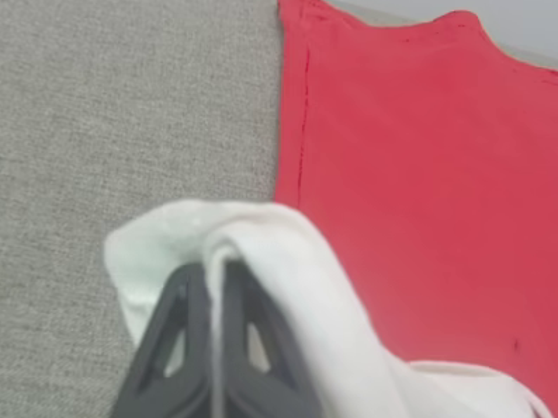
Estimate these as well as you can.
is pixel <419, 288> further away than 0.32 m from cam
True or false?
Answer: False
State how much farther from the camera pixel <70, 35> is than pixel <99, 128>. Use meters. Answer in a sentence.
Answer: With pixel <99, 128> set to zero depth, pixel <70, 35> sits at 0.047 m.
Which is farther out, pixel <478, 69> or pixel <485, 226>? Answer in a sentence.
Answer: Comparing pixel <485, 226> and pixel <478, 69>, the more distant object is pixel <478, 69>.
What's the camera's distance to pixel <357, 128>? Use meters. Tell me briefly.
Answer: The image puts pixel <357, 128> at a depth of 0.301 m.
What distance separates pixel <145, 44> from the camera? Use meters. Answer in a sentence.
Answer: From the look of it, pixel <145, 44> is 0.312 m from the camera.
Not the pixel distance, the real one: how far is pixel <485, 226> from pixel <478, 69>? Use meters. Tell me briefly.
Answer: The distance of pixel <485, 226> from pixel <478, 69> is about 0.138 m.
